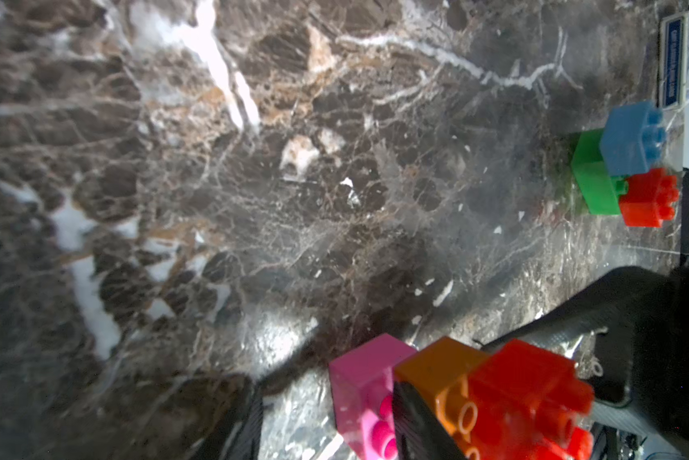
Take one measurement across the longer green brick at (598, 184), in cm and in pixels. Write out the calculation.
Actual size ≈ 7.1 cm
Opposite edges: (582, 132), (608, 215)
Size in pixels = √((608 − 582)² + (215 − 132)²) = 87 px
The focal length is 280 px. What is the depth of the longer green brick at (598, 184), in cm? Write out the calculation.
Distance = focal length × actual size ÷ size in pixels = 280 × 7.1 ÷ 87 = 22.9 cm
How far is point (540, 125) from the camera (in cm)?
18.7
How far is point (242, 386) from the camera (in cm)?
9.5
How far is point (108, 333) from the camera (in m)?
0.075
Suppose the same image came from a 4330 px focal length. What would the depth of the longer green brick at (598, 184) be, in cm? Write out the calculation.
Distance = focal length × actual size ÷ size in pixels = 4330 × 7.1 ÷ 87 = 353.4 cm
